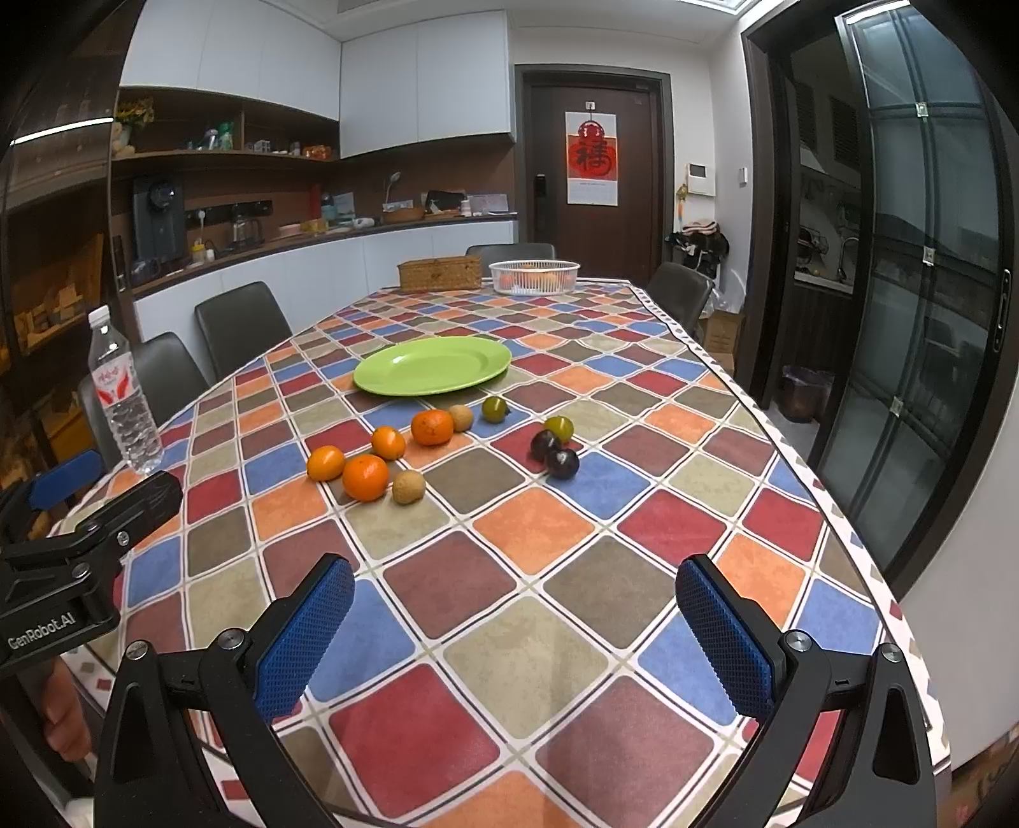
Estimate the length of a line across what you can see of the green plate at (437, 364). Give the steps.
True span ≈ 21.9 cm
Edge pixels: (354, 378), (510, 353)
Apparent span = sqrt((510 - 354)^2 + (378 - 353)^2) = 158 px
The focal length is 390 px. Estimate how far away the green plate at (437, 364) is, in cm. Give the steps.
Distance = focal length * true span / apparent span = 390 * 21.9 / 158 = 54.1 cm
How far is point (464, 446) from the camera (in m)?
0.373
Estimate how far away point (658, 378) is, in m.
0.511
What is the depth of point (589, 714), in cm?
15.9
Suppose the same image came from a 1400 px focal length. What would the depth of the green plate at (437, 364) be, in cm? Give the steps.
Distance = focal length * true span / apparent span = 1400 * 21.9 / 158 = 194.1 cm
